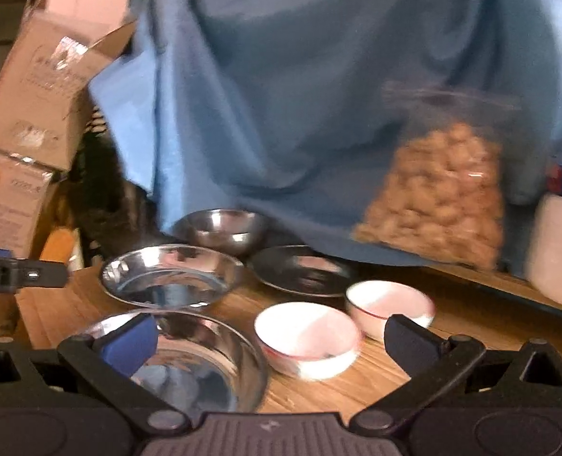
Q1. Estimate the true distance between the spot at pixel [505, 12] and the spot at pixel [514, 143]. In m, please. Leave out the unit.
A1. 0.156

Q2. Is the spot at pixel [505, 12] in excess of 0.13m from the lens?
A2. yep

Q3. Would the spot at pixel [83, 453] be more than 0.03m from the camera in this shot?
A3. yep

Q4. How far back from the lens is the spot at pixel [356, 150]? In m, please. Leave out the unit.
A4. 0.503

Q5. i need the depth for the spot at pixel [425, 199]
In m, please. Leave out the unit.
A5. 0.348

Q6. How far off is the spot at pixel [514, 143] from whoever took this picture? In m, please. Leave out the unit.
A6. 0.347

